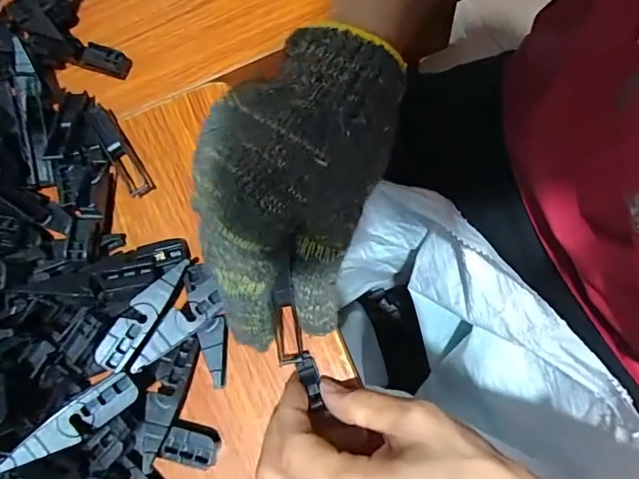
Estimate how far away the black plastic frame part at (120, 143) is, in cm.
29.9
